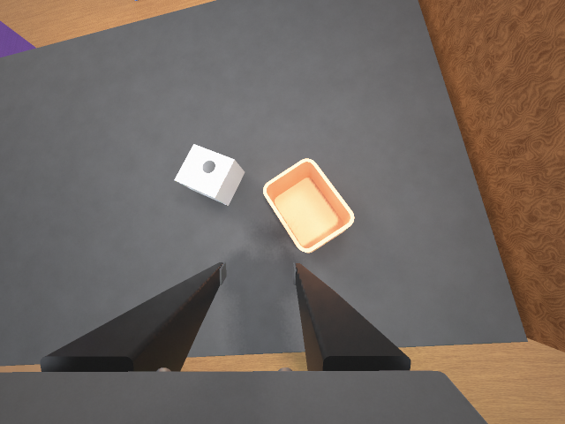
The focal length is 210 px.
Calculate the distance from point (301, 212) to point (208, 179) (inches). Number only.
7.1
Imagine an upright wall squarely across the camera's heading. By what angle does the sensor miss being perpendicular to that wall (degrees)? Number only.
15
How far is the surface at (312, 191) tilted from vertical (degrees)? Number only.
90
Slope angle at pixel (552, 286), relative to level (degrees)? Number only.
90
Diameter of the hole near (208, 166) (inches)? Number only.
1.0
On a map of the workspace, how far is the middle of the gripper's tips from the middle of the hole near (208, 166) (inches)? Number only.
8.8
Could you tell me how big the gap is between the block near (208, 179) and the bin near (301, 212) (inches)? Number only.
3.1
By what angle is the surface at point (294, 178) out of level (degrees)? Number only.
89
